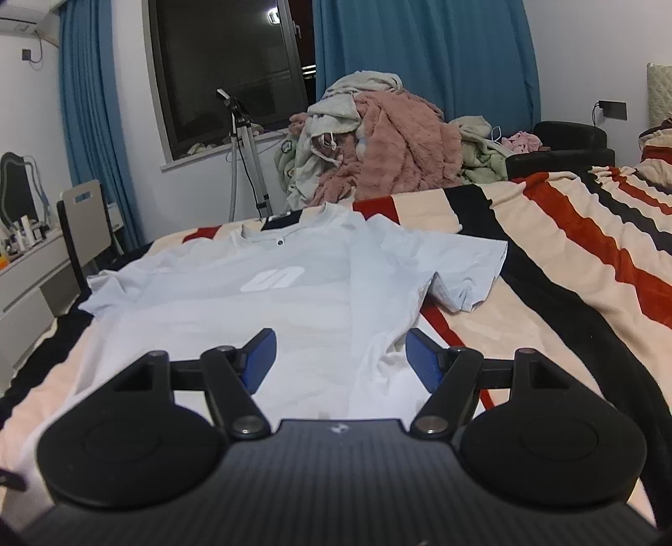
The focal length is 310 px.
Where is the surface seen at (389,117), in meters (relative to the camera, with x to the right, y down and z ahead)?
(0.190, -0.563, 1.125)

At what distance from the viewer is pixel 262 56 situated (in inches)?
60.73

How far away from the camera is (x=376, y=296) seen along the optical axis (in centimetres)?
37.0

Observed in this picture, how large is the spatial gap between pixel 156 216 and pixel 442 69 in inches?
77.18

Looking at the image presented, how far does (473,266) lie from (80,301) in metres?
0.71

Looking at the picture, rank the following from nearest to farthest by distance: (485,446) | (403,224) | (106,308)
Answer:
(485,446) → (106,308) → (403,224)

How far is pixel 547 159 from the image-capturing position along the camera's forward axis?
40.55 inches

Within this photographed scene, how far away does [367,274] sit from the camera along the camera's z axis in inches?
16.25

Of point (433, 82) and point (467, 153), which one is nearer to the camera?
point (467, 153)

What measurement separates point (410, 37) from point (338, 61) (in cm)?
45.3

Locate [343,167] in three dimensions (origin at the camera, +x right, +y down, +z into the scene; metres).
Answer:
(0.010, -0.389, 1.252)

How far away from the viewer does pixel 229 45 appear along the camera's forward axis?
1482 mm

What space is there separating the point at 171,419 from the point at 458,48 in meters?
2.01

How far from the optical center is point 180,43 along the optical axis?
4.636 feet

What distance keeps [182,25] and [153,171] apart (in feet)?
3.24

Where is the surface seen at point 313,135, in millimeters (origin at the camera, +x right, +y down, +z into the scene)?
(-113, -511, 1193)

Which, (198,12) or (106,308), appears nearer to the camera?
(106,308)

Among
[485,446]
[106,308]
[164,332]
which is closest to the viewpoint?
[485,446]

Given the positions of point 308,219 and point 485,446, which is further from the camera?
point 308,219

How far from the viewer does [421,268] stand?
1.440ft

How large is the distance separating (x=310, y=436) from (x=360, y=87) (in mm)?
1431

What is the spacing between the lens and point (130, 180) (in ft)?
5.31

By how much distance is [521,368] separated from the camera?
74 millimetres
